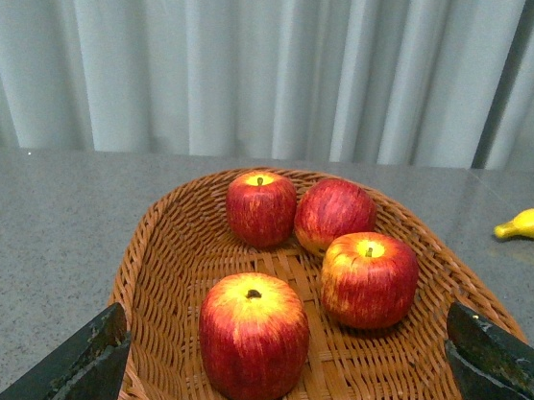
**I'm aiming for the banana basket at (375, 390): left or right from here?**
right

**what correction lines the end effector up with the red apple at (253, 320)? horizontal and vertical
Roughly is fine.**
left: 5 millimetres, down: 81 millimetres

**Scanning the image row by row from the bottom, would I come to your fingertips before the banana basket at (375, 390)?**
no

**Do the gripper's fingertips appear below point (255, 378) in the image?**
no

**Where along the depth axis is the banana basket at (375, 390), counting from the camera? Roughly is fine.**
approximately 244 millimetres

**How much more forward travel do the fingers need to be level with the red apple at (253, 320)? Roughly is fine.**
approximately 80 millimetres

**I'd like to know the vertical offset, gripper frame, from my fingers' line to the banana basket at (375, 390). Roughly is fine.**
down: 143 millimetres

